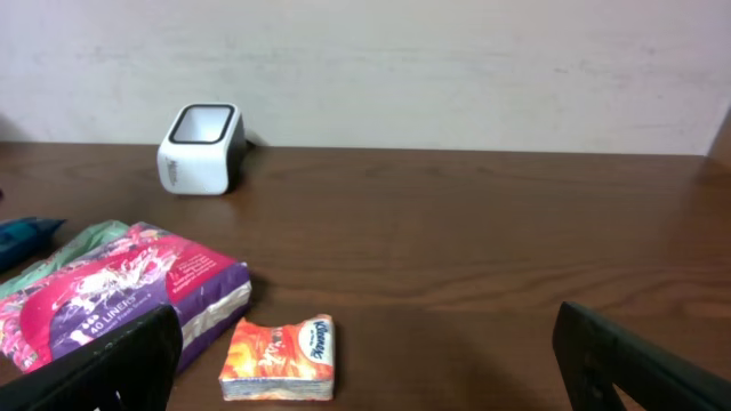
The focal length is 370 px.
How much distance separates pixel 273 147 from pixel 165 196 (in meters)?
0.190

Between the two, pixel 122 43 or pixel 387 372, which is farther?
pixel 122 43

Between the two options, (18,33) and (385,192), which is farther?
(18,33)

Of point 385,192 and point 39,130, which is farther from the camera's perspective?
point 39,130

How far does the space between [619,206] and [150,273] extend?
20.08 inches

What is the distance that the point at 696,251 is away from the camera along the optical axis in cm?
37.9

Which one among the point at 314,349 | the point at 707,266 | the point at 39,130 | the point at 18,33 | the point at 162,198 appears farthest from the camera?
the point at 39,130

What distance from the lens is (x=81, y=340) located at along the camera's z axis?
21.5cm

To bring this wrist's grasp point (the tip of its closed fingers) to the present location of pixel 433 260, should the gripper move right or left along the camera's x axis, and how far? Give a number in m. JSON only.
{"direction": "right", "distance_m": 0.070}

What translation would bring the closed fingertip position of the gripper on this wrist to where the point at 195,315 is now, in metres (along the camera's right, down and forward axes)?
(-0.115, 0.042, 0.160)

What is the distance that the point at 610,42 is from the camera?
50.9 cm

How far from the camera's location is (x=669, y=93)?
1.775ft

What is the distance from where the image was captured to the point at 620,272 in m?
0.351

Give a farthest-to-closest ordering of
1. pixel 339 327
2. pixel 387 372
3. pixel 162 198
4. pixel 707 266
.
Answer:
1. pixel 162 198
2. pixel 707 266
3. pixel 339 327
4. pixel 387 372

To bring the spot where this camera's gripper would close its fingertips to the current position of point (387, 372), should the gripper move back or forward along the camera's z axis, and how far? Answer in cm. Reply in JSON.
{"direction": "forward", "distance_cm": 16.6}

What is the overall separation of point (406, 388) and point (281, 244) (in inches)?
7.69

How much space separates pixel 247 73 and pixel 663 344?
22.45 inches

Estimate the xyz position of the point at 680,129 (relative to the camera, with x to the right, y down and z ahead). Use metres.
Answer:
(0.493, -0.116, 0.569)

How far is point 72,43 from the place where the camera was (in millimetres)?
536

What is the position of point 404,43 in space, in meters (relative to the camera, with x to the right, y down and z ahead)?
(0.060, -0.225, 0.520)

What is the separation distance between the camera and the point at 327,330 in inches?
10.01

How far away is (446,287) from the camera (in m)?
0.335

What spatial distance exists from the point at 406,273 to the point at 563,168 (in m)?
0.345

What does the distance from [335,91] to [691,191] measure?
507 mm

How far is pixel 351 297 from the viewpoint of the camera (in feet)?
1.059

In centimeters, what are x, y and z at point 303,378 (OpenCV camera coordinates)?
(-3.7, 10.8, 22.9)

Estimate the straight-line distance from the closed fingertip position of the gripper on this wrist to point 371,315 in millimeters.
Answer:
218
